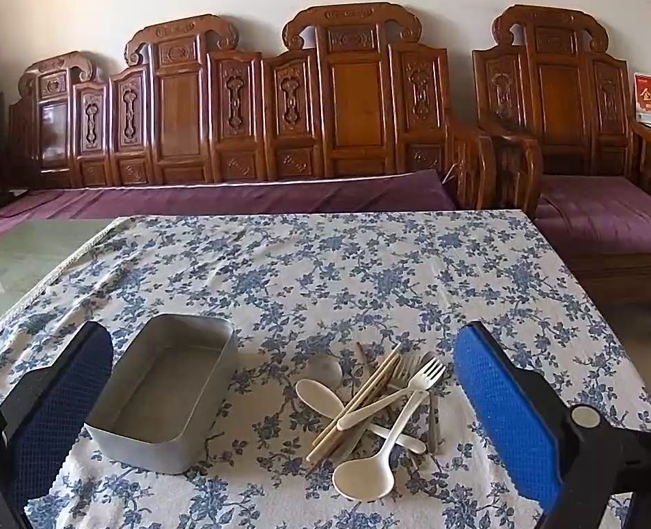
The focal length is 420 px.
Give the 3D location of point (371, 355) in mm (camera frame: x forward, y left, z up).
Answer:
(530, -60, -117)

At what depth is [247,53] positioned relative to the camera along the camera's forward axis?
1.450m

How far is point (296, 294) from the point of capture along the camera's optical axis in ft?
2.173

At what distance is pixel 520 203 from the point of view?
3.347 feet

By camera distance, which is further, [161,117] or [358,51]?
[161,117]

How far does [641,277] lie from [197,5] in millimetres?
1844

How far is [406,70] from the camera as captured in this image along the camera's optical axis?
1401 mm

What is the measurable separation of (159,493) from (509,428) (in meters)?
0.379

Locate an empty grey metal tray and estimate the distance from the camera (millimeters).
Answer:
[165,391], 474 millimeters

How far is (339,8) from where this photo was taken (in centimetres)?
134.5

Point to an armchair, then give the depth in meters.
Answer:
(598,172), 1.379 meters

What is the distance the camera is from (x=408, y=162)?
1.493 meters

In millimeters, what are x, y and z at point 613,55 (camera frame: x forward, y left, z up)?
(1287, -1236, 804)

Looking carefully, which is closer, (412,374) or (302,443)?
(302,443)

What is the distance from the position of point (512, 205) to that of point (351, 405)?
0.857m

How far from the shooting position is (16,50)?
1.526m

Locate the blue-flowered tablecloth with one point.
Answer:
(321, 269)

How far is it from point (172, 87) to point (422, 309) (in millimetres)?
1419

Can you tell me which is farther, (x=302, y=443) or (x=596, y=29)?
(x=596, y=29)

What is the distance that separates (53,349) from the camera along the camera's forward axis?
53.3 cm
